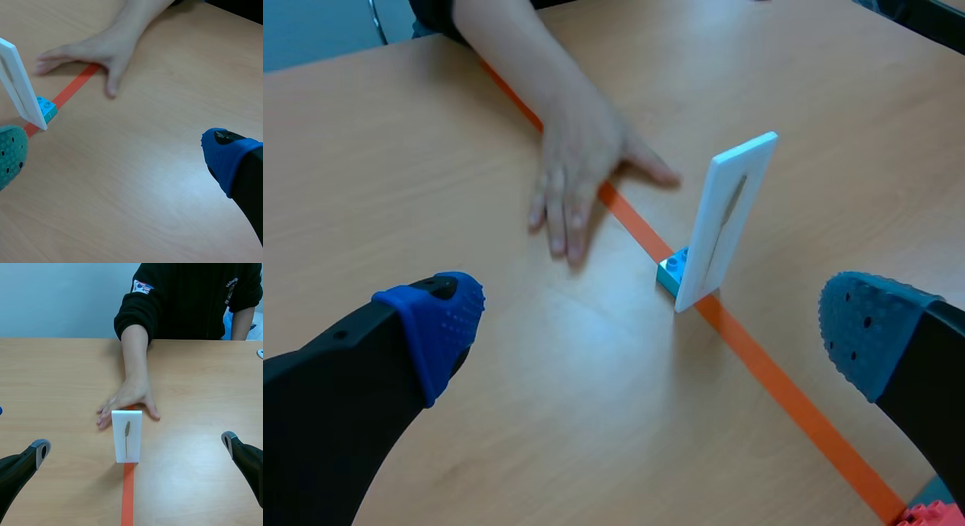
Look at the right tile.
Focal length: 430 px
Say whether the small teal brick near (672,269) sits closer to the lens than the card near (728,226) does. No.
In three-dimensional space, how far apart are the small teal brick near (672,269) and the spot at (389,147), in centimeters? 30.4
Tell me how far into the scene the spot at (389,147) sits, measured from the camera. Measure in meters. 0.418
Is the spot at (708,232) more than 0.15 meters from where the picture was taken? Yes.
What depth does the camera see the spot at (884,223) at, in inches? 15.5
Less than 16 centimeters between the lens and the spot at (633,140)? No.
